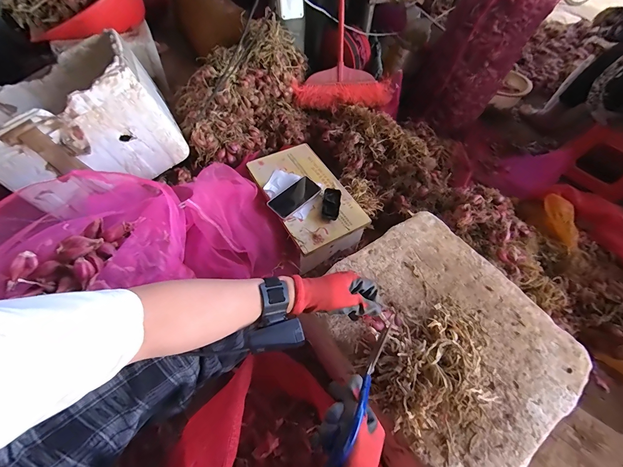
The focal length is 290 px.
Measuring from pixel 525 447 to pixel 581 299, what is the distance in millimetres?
654

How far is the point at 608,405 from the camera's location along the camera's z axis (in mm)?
812

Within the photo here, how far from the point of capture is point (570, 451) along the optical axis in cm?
72.2

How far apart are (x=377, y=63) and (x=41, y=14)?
132.9cm

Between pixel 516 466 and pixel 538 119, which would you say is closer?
pixel 516 466

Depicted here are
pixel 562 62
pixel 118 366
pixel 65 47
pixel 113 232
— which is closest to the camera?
pixel 118 366

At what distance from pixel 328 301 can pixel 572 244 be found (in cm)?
94.0

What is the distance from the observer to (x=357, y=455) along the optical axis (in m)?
0.338

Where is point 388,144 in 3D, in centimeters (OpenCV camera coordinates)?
(27.3, -31.9, 103.7)

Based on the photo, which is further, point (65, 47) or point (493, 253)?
point (65, 47)

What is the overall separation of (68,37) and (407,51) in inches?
54.00

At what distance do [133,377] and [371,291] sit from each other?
1.079 ft

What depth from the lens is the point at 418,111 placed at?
143.7 cm

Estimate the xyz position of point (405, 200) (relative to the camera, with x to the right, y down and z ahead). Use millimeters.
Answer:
(304, -108, 946)

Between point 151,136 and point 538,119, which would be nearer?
point 151,136

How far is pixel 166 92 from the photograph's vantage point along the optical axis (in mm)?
1397

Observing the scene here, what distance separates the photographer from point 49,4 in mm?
1078

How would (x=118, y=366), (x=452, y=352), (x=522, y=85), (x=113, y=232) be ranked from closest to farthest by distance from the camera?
(x=118, y=366), (x=452, y=352), (x=113, y=232), (x=522, y=85)

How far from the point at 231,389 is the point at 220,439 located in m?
0.092

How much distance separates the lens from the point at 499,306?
58.3 cm

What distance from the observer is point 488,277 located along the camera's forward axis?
617mm

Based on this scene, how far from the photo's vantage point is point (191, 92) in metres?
1.071

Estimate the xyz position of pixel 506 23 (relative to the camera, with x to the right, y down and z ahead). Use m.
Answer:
(0.713, -0.768, 1.066)
